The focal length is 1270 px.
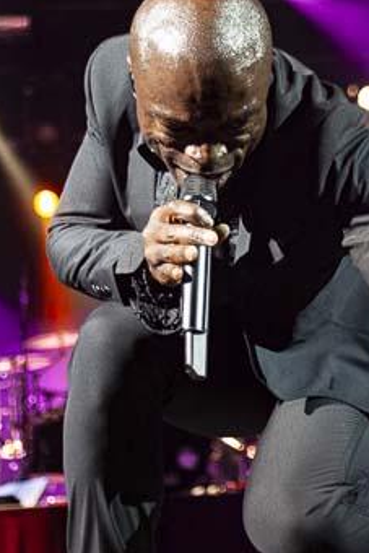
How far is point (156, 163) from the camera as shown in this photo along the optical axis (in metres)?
2.88

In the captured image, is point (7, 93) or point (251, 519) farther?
point (7, 93)

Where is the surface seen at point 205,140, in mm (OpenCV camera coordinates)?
(42, -273, 2546)

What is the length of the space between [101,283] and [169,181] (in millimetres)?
277

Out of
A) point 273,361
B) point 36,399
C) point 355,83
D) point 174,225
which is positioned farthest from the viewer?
point 355,83

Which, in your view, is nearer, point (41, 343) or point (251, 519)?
point (251, 519)

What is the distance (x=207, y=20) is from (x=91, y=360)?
87 centimetres

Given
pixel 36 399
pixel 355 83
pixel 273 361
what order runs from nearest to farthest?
pixel 273 361 < pixel 36 399 < pixel 355 83

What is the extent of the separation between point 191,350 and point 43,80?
11.5m

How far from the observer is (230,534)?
693 cm

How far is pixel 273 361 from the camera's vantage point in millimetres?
2942

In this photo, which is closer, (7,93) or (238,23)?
(238,23)

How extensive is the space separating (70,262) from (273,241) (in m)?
0.47

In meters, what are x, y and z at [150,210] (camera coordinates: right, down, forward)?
(-0.08, -0.15, 2.97)

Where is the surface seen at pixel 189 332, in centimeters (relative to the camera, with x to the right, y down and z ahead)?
(1, 10, 235)

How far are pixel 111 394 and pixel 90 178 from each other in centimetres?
52

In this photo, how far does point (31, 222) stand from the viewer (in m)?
15.0

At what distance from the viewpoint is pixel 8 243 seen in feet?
49.6

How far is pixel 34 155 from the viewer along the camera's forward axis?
14143 mm

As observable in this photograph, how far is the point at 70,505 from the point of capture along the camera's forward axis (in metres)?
2.93

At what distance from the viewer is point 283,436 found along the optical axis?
9.73 ft

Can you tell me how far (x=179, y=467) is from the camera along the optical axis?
10.0 metres

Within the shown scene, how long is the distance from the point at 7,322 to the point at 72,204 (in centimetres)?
1228
